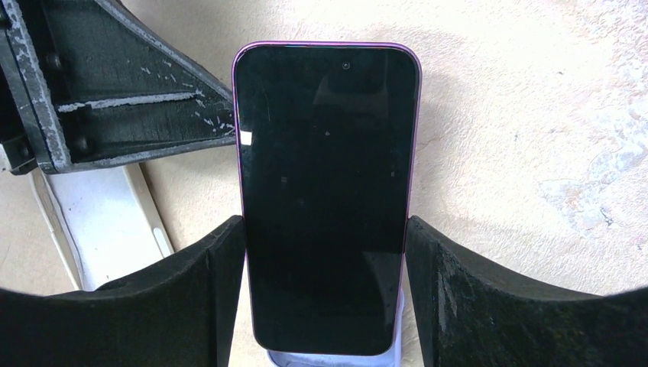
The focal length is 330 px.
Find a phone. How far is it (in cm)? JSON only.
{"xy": [327, 95], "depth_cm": 12.4}
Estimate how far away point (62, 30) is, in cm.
11.5
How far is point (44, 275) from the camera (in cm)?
23.2
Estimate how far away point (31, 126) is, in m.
0.112
